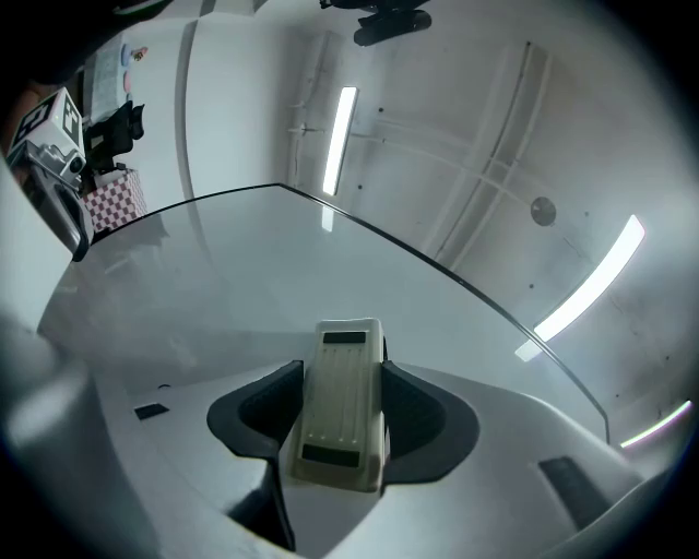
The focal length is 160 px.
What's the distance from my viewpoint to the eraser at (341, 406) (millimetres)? About 88 millimetres.
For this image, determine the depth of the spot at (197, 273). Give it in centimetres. Estimated at 17.2 centimetres.
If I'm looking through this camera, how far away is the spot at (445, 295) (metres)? That's 0.244 metres.
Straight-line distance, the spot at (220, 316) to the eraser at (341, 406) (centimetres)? 14.8 centimetres or so.
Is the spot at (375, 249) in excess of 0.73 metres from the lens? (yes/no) no
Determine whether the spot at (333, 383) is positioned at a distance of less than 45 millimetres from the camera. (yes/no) no
